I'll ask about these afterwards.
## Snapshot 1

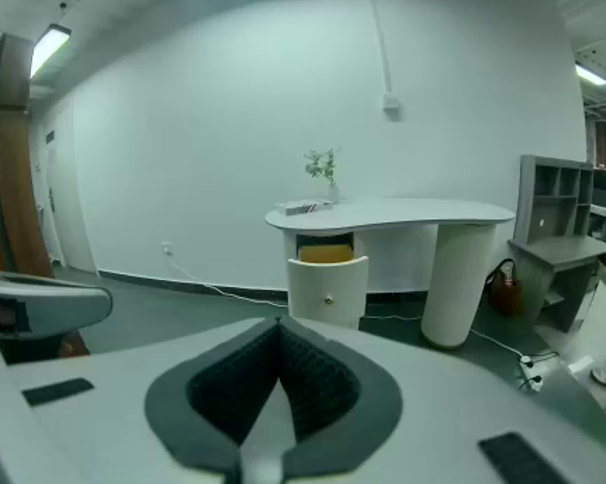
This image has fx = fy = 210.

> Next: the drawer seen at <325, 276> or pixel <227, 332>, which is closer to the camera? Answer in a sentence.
Pixel <227, 332> is closer to the camera.
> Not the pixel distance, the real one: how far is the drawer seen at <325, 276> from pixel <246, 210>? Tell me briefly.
Estimated: 931 millimetres.
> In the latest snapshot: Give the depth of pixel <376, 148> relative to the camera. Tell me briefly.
Roughly 1152 millimetres from the viewpoint.
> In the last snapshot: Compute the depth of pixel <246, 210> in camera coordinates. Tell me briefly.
1378 millimetres or so.
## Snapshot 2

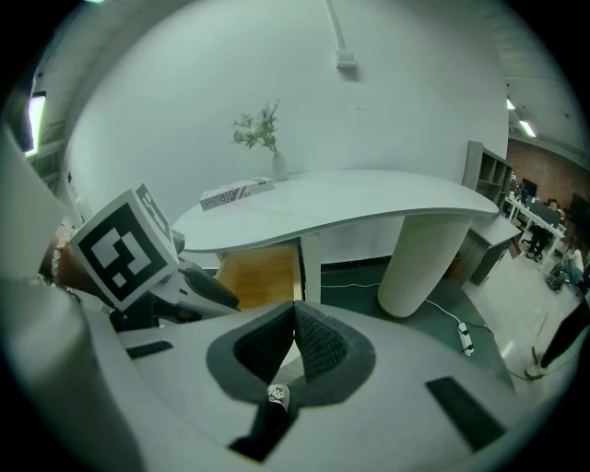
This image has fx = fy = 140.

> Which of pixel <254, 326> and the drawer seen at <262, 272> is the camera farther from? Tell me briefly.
the drawer seen at <262, 272>
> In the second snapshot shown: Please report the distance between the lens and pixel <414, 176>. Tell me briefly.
497 millimetres from the camera.
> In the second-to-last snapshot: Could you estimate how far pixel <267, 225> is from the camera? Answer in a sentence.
It's roughly 1399 millimetres from the lens.
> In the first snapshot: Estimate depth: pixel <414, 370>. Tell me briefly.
66 millimetres, roughly.
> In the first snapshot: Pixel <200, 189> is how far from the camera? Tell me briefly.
Approximately 1366 millimetres.
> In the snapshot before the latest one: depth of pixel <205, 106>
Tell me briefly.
Somewhere near 1159 millimetres.
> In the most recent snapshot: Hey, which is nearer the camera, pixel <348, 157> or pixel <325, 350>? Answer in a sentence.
Pixel <325, 350> is nearer.
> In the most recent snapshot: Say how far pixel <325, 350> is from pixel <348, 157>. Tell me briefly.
Somewhere around 781 millimetres.
